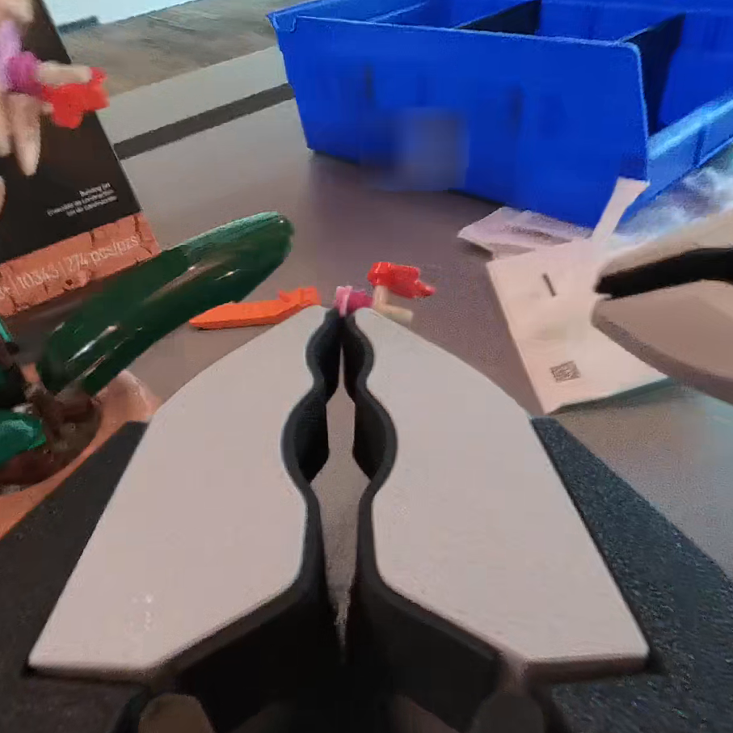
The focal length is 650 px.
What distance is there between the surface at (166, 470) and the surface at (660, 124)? 52.6 cm
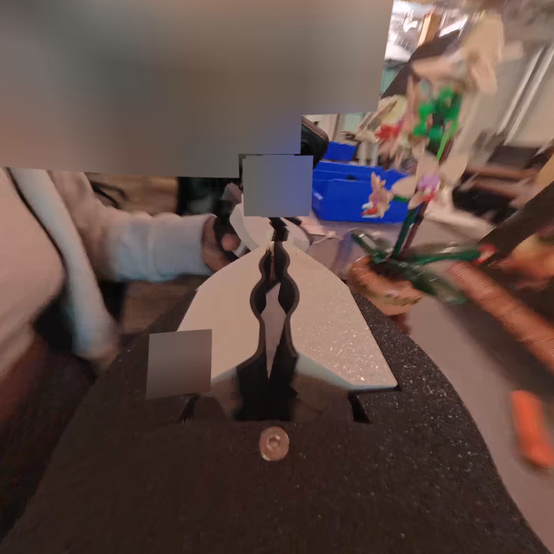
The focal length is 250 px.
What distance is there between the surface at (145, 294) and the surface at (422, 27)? 643.0 cm
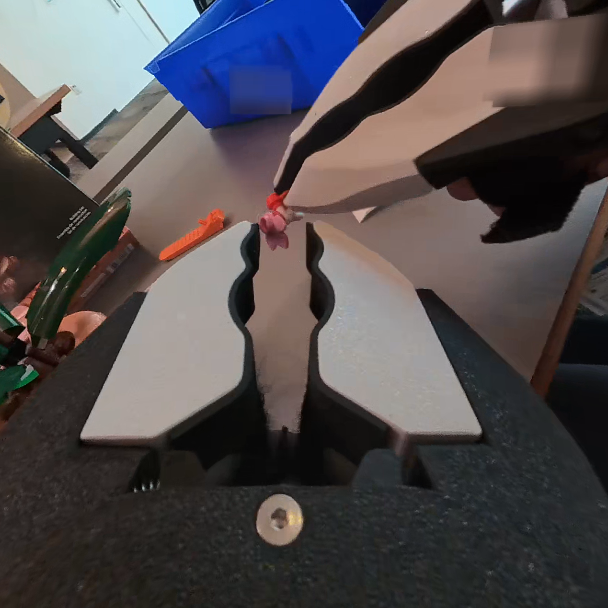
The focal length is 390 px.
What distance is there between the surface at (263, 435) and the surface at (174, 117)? 58.7 cm
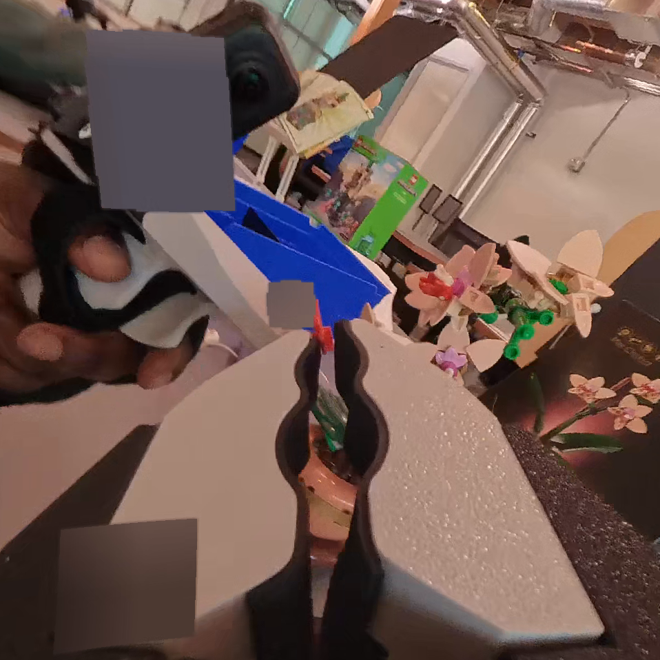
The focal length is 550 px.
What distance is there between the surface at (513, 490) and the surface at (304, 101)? 138.1 cm
